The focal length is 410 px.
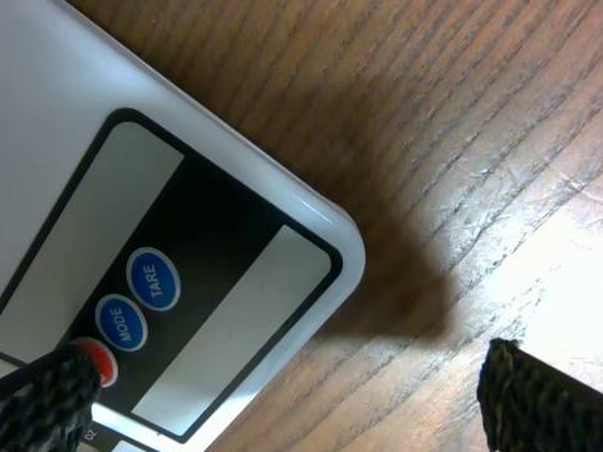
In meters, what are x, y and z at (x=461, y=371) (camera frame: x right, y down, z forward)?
(0.044, 0.040, 0.113)

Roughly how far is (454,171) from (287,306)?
5.0 cm

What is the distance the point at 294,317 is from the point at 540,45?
7.9 centimetres

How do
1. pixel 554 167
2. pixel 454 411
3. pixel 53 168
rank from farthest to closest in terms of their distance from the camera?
pixel 454 411 → pixel 554 167 → pixel 53 168

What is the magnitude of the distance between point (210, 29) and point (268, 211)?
0.138 feet

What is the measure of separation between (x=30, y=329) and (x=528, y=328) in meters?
0.122

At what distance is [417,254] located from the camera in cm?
10.3

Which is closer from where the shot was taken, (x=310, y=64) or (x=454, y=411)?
(x=310, y=64)

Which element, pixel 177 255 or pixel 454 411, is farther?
pixel 454 411

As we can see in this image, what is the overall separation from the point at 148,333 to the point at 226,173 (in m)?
0.041

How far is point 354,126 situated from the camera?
0.305 feet

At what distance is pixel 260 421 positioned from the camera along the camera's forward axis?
0.120 m

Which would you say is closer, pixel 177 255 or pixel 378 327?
pixel 177 255

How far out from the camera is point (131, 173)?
7.6 cm

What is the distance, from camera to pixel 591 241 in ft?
0.332

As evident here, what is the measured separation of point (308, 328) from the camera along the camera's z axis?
9.3 centimetres

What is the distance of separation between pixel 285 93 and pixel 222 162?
0.025 meters

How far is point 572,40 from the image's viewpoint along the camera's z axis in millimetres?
87

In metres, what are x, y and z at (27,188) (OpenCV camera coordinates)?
(-0.053, -0.007, 0.076)

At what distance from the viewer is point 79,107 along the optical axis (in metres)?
0.072

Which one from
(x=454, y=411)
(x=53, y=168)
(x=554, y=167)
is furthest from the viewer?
(x=454, y=411)

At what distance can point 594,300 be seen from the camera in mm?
106

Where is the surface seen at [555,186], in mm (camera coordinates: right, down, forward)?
(60, -9, 97)
